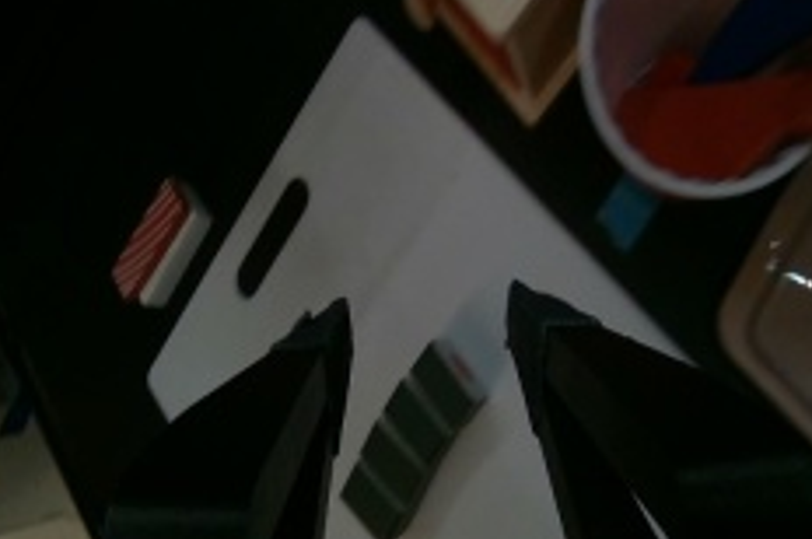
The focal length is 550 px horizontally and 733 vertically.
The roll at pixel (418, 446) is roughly 41 millimeters across.
